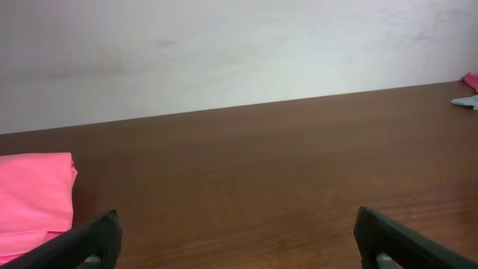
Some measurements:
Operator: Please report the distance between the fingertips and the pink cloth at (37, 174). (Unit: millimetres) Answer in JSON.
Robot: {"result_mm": 353}
